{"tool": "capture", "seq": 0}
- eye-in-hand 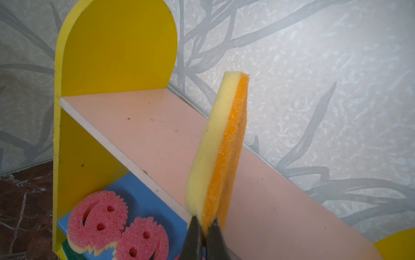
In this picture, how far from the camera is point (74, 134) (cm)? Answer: 20.7 centimeters.
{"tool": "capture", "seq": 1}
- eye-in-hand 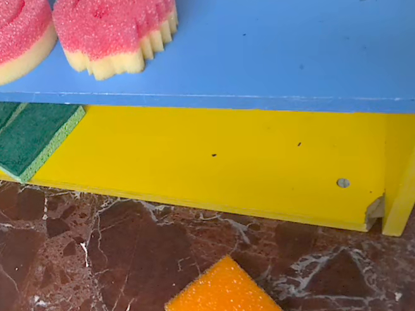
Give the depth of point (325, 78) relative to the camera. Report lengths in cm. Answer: 31.2 centimeters.
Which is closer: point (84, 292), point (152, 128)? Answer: Point (84, 292).
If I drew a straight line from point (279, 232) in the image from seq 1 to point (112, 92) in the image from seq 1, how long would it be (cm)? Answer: 19.2 centimeters.
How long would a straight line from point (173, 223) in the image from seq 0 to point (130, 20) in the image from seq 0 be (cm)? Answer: 41.0 centimeters.
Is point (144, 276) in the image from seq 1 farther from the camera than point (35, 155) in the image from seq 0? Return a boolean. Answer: False
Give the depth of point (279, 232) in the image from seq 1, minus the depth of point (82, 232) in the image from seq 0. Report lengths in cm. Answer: 15.1 centimeters.
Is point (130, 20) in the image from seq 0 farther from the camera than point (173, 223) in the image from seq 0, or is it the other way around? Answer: Point (173, 223) in the image from seq 0.
